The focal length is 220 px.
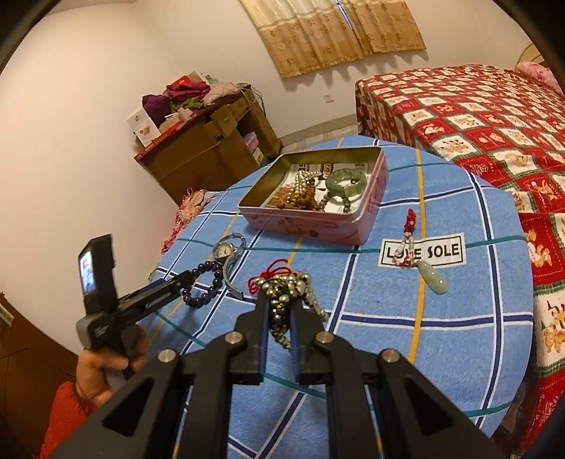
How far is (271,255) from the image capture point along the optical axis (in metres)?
0.297

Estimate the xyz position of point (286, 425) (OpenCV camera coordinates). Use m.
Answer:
(0.009, 0.153, 0.131)

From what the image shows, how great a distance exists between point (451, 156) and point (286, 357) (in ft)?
1.334

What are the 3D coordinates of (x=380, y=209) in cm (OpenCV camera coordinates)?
(13.6, -4.1, 25.6)

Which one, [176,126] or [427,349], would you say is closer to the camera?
[427,349]

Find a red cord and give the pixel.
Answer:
(268, 275)

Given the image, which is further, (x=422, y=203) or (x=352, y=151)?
(x=352, y=151)

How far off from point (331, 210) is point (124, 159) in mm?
1421

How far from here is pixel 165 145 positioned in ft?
3.679

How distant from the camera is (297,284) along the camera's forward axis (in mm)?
118

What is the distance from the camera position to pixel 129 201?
1.121 metres

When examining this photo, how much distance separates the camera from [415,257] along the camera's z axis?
0.192m

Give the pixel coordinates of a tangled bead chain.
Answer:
(286,290)

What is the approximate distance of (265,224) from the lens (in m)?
0.325

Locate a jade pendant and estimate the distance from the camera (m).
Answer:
(433, 277), 0.163 m

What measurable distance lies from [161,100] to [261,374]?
1595mm

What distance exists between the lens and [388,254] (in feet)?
0.693

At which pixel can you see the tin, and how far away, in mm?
[318,215], 239 mm

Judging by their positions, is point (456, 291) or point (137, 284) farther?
point (137, 284)

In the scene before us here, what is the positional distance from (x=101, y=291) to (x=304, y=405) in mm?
217

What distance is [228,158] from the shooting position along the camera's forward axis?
47.46 inches
